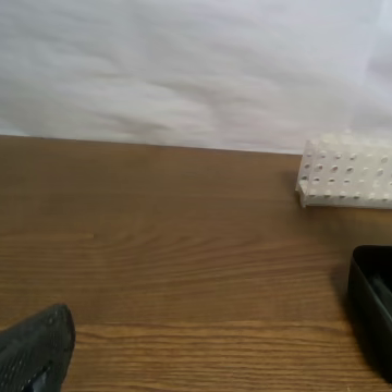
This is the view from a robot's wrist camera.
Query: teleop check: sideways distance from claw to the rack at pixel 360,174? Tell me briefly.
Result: 15.1 cm right, roughly.
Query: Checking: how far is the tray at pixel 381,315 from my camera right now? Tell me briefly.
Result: About 28.9 cm from the camera.
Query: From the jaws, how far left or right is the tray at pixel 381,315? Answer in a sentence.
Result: It's 10.9 cm right.
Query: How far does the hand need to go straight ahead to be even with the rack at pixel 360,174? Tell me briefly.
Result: 38.2 cm in the pointing direction.
